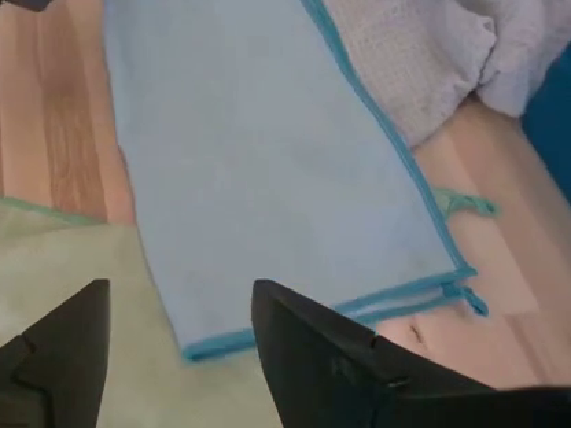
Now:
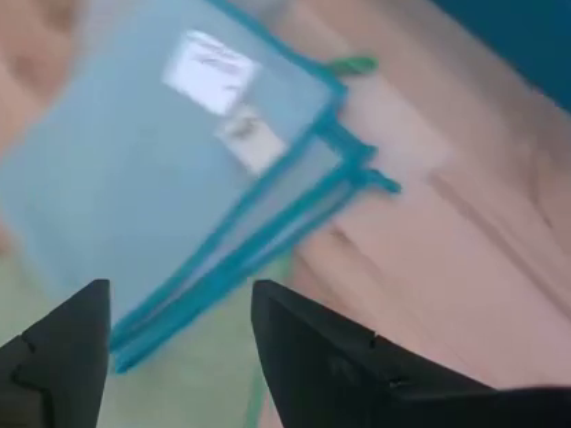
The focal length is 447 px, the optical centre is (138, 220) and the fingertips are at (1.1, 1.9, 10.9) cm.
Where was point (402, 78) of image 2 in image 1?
[512, 233]
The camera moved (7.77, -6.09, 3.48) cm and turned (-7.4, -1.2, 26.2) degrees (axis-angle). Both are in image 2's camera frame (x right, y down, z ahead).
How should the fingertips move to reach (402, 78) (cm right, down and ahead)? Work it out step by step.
Same point in image 1: (512, 233)
Lens distortion: small
Corrected for the turn = (512, 233) rotated by (7.4, 1.2, -26.2) degrees = (492, 0)
Shift in x = 492 - 402 = 90 px
Pixels from centre = 492 - 138 = 354 px
Depth = (focal length * move right - pixels from centre * move ahead) / shift = (447 * 7.77 - 354 * 3.48) / 90 = (3473.19 - 1231.92) / 90 = 2241.27 / 90 = 24.9 cm
Right of the camera ~ 14.9 cm
Down from the camera ~ -8.0 cm
From the fingertips = (right, down, depth) - fingertips = (14.9, -8.0, 24.9) - (1.1, 1.9, 10.9) = (13.8, -9.9, 14.0) cm
If I closed now, would that point be between the fingertips? no
